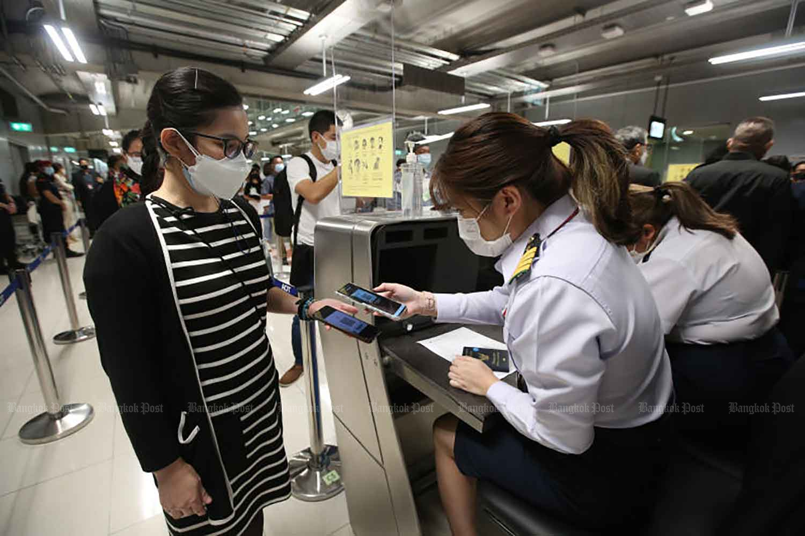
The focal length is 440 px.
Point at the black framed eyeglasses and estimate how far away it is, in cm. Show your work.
Pixel: (232, 145)
Edges: (187, 133), (254, 151)
Size in pixels = √((254 - 187)² + (151 - 133)²) = 69 px
Real size ≈ 13.5 cm
Depth = focal length · real size / size in pixels = 440 · 13.5 / 69 = 86.1 cm
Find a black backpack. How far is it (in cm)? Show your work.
Pixel: (286, 203)
Edges: (280, 236), (302, 154)
Size in pixels = √((302 - 280)² + (236 - 154)²) = 85 px
Real size ≈ 37.4 cm
Depth = focal length · real size / size in pixels = 440 · 37.4 / 85 = 193.6 cm
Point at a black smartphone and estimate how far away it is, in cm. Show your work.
Pixel: (372, 301)
Edges: (339, 288), (403, 312)
Size in pixels = √((403 - 339)² + (312 - 288)²) = 68 px
Real size ≈ 14.9 cm
Depth = focal length · real size / size in pixels = 440 · 14.9 / 68 = 96.4 cm
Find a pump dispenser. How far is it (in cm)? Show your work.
Pixel: (411, 183)
Edges: (411, 141), (412, 217)
Size in pixels = √((412 - 411)² + (217 - 141)²) = 76 px
Real size ≈ 21.4 cm
Depth = focal length · real size / size in pixels = 440 · 21.4 / 76 = 123.9 cm
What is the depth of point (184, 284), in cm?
77.3
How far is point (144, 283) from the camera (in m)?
0.732
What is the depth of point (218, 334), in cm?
81.9
